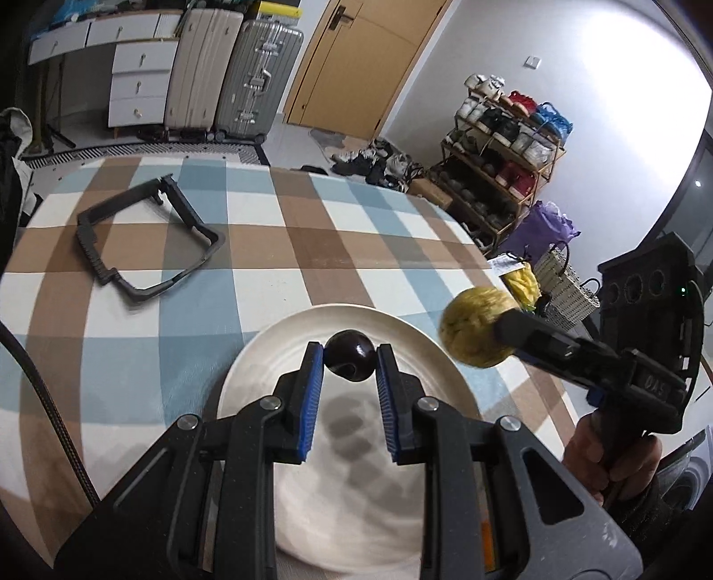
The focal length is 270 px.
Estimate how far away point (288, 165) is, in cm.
141.6
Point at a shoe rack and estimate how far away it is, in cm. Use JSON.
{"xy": [521, 204], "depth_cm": 124.7}
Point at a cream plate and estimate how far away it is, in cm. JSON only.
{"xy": [347, 508], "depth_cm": 13.0}
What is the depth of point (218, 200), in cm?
28.2
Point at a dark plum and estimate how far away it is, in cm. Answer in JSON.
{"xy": [350, 355], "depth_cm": 11.5}
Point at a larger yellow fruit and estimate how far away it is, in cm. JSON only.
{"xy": [466, 335], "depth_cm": 14.2}
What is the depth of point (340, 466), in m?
0.150
